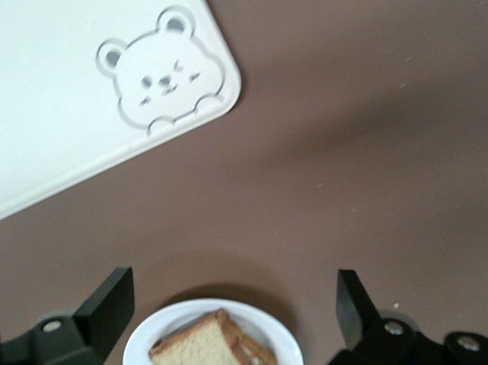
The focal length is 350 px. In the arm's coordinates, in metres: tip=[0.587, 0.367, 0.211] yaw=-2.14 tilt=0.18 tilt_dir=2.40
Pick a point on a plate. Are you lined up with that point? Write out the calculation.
Plate: pixel (152, 339)
Spot straight below the gripper: (255, 150)
Gap right in the image ≈ -0.131 m
Gap up in the image ≈ -0.242 m
Image right, in the arm's axes = (cos(yaw), sin(yaw)) = (cos(-2.14), sin(-2.14)) = (-0.539, -0.842)
Image up, in the arm's axes = (-sin(yaw), cos(yaw)) = (0.842, -0.539)
Move = gap right × image right + gap up × image up = -0.131 × (-0.539, -0.842) + (-0.242) × (0.842, -0.539) = (-0.133, 0.241) m
Target = tip + move = (0.587, 0.367) + (-0.133, 0.241) = (0.454, 0.608) m
Distance to move = √((-0.133)² + 0.241²) = 0.275 m
Lined up (within 0.02 m)? 0.275 ≥ 0.02, so no
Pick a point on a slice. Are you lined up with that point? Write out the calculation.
Slice: pixel (197, 349)
Spot straight below the gripper: (255, 150)
Gap right in the image ≈ -0.069 m
Gap up in the image ≈ -0.232 m
Image right, in the arm's axes = (cos(yaw), sin(yaw)) = (cos(-2.14), sin(-2.14)) = (-0.539, -0.842)
Image up, in the arm's axes = (-sin(yaw), cos(yaw)) = (0.842, -0.539)
Move = gap right × image right + gap up × image up = -0.069 × (-0.539, -0.842) + (-0.232) × (0.842, -0.539) = (-0.158, 0.183) m
Target = tip + move = (0.587, 0.367) + (-0.158, 0.183) = (0.429, 0.550) m
Distance to move = √((-0.158)² + 0.183²) = 0.242 m
Lined up (within 0.02 m)? 0.242 ≥ 0.02, so no
